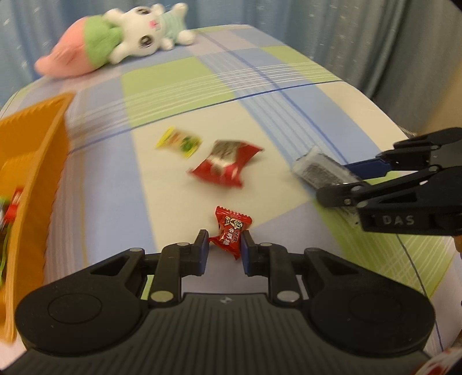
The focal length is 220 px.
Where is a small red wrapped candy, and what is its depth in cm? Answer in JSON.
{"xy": [231, 228], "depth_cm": 16.0}
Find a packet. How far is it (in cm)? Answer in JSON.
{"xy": [318, 167], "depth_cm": 19.2}
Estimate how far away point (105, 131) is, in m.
0.245
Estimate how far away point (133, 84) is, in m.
0.311
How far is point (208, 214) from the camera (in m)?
0.186
